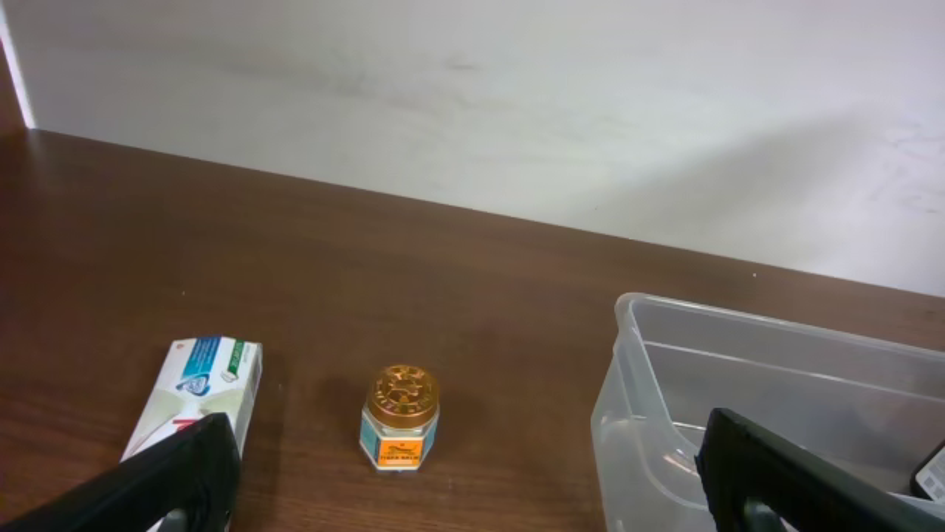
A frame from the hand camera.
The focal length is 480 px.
Ignoring sideways offset, the small gold-lidded jar is ahead of the fingertips along the tool axis by 5.0 inches.
Laterally, the small gold-lidded jar lies away from the gripper tips by 1.5 inches left.
